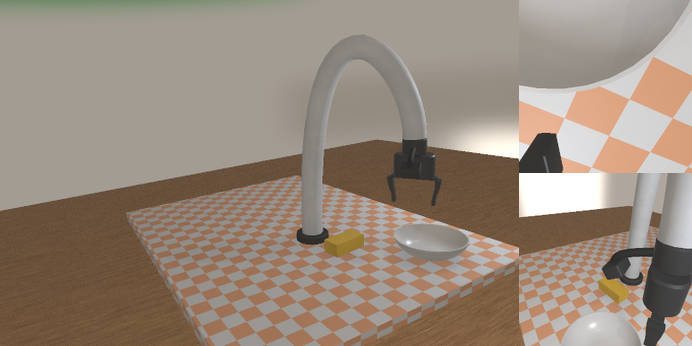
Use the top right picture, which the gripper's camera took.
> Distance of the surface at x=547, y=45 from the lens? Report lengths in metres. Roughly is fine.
I'd estimate 0.19 m.
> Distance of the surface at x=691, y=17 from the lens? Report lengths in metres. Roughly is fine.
I'd estimate 0.19 m.
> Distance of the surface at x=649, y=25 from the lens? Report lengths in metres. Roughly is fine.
I'd estimate 0.17 m.
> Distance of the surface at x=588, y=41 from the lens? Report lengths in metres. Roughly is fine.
I'd estimate 0.19 m.
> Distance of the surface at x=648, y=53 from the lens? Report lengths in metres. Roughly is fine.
I'd estimate 0.16 m.
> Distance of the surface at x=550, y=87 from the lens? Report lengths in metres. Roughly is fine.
I'd estimate 0.17 m.
